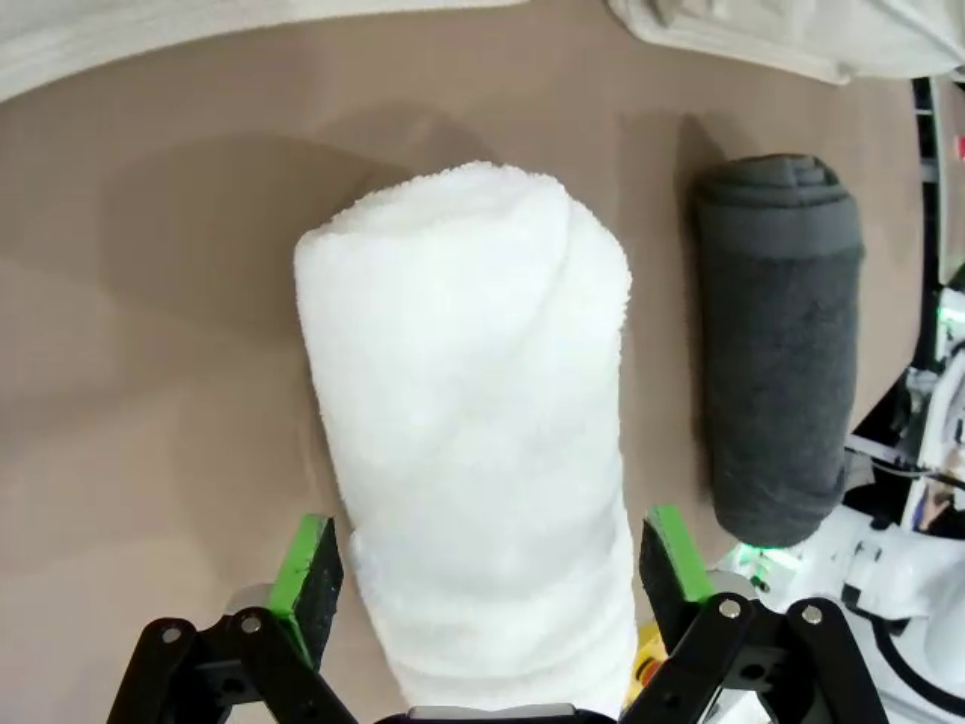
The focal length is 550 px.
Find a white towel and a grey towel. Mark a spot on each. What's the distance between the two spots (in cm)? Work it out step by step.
White towel: pixel (469, 438), depth: about 11.7 cm
Grey towel: pixel (777, 347), depth: about 21.4 cm
Gap in the image plane: about 13.3 cm
Depth gap = 21.4 - 11.7 = 9.7 cm
Distance = sqrt(gap in the image plane^2 + depth gap^2) = sqrt(13.3^2 + 9.7^2) = 16.5 cm
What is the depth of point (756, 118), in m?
0.262
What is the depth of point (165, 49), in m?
0.116
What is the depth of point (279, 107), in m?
0.139
